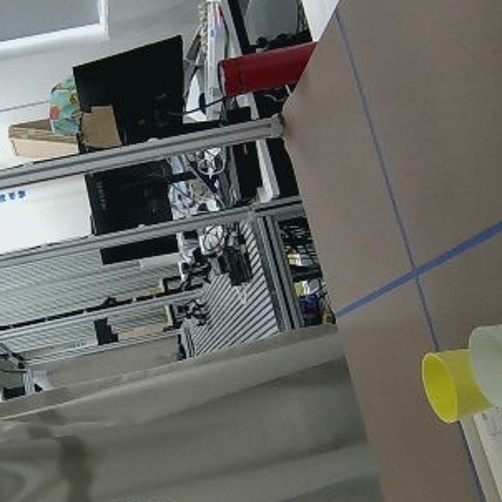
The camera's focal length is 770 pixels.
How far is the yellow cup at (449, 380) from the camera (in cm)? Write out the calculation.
True size ≈ 6.8 cm
Endpoints: (438, 353), (465, 416)
Apparent size = sqrt((465 - 438)^2 + (416 - 353)^2) = 69 px
Depth = focal length * true size / apparent size = 770 * 6.8 / 69 = 75.9 cm
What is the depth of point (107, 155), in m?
1.457
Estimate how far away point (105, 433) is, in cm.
195.9
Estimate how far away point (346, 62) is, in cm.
111.3
